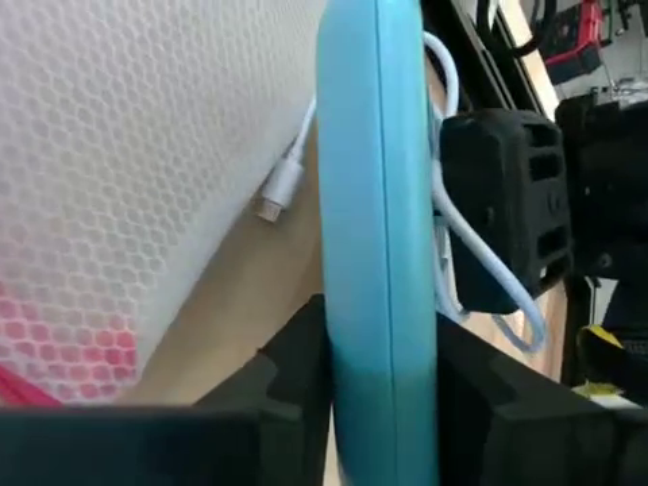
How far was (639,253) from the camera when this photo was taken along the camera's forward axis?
0.155 metres

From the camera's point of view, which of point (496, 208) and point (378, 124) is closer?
point (378, 124)

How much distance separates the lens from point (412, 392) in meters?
0.076

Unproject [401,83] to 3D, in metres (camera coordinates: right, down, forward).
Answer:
(0.013, -0.027, 0.073)

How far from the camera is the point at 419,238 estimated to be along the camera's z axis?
0.074 meters

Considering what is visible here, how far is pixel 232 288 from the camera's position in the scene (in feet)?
0.512

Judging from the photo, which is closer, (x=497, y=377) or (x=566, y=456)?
(x=566, y=456)

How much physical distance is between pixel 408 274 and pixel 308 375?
0.023 metres

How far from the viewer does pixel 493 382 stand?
0.214 feet

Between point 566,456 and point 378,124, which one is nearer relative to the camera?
point 566,456

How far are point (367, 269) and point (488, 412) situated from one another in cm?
2.8

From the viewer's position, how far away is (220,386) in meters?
0.064

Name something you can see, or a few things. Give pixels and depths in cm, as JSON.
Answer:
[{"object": "keypad", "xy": [369, 161], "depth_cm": 7.4}]

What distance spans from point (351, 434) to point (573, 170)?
0.127 meters

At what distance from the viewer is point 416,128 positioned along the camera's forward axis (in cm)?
7.4

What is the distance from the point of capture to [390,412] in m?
0.076

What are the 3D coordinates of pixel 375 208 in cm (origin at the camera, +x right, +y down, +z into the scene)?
(0.9, -0.6, 7.4)

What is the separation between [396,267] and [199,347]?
9.3 centimetres
